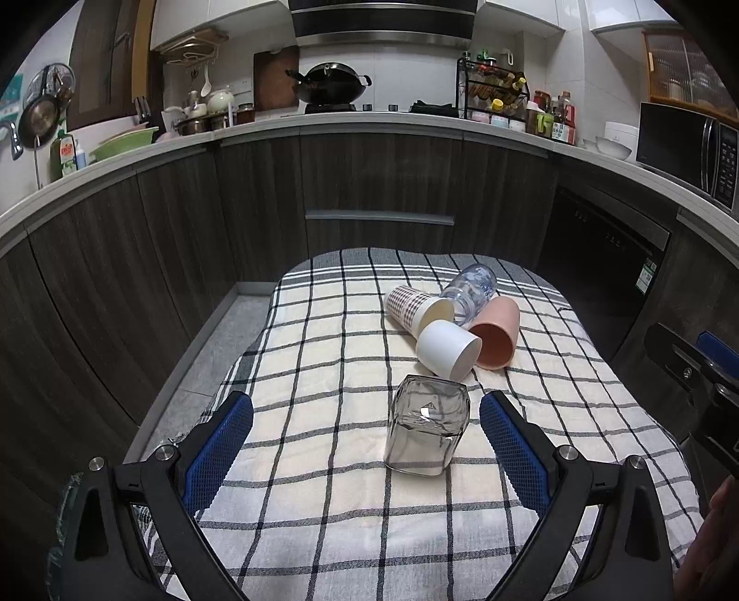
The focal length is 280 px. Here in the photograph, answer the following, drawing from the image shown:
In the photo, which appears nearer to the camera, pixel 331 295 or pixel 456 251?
pixel 331 295

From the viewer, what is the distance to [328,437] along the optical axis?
0.921 ft

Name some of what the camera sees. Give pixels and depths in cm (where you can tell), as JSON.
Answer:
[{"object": "white cup", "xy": [448, 349], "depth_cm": 31.3}, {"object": "clear printed glass", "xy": [471, 286]}, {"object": "pink cup", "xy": [496, 337], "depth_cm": 35.5}, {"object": "plaid paper cup", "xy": [413, 307], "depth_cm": 37.8}, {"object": "clear square glass cup", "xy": [427, 425]}, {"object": "checked cloth", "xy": [323, 370], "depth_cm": 35.9}]

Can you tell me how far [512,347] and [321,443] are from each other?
25.3 centimetres

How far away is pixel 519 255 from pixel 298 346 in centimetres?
104.7

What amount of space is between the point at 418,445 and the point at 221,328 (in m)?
1.160

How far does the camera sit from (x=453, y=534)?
0.191 meters

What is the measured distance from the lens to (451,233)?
3.459ft

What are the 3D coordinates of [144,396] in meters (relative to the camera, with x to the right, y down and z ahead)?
(-0.700, 0.262, 0.662)

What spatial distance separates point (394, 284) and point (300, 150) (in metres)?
0.721

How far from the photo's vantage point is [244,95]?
1135mm

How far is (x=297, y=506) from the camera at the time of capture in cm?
21.4

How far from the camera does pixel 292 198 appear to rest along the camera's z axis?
1023mm

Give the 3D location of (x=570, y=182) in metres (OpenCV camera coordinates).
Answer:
(0.722, -0.462, 0.732)

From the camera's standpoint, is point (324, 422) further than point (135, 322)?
No

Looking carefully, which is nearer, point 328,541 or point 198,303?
point 328,541

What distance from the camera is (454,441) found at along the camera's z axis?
0.199 metres

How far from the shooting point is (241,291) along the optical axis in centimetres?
131.6
